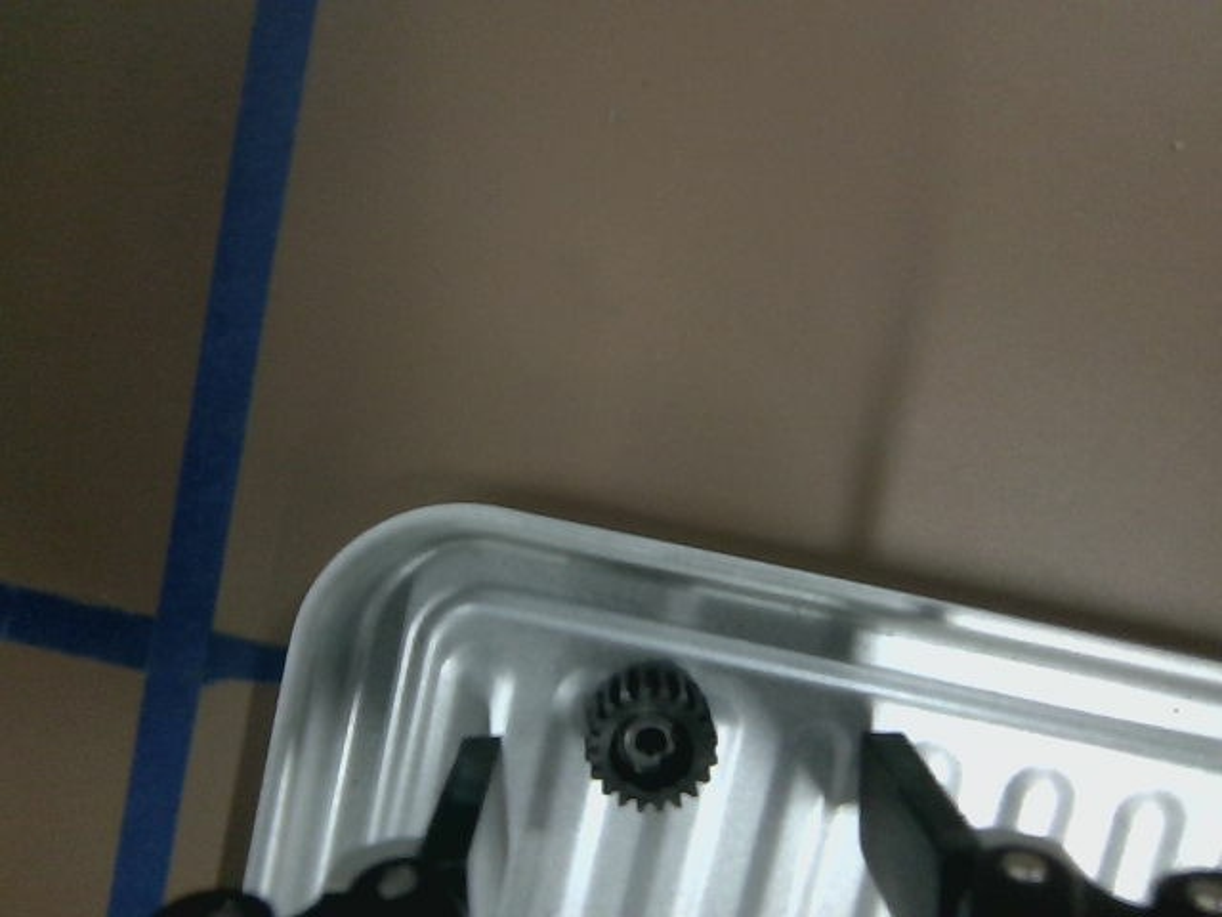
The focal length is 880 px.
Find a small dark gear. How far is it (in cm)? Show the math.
Pixel: (652, 736)
Edge pixels: (652, 661), (652, 805)
Size in pixels = 805 − 661 = 144 px
Physical size ≈ 2.2 cm
Distance from the camera = focal length × physical size ÷ size in pixels = 880 × 2.2 ÷ 144 = 13.4 cm
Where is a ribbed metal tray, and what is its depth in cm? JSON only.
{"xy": [461, 621], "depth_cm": 14.8}
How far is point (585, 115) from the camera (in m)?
0.14
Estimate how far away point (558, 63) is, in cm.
14.5
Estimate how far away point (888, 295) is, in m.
0.15
